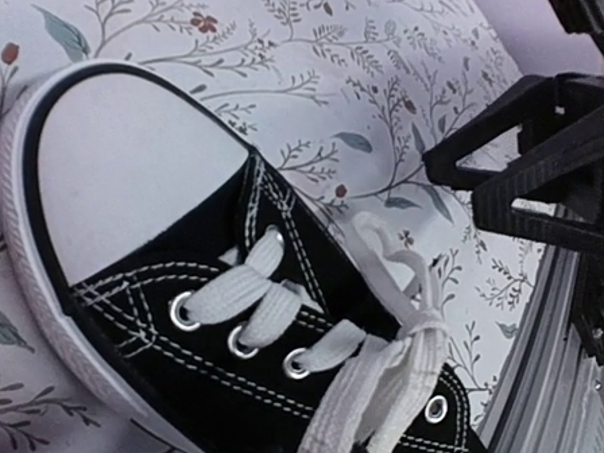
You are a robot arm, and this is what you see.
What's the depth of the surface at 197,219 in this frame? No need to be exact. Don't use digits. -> eleven centimetres
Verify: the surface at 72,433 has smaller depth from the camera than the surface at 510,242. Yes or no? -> yes
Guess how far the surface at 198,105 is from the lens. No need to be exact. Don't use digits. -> thirteen centimetres
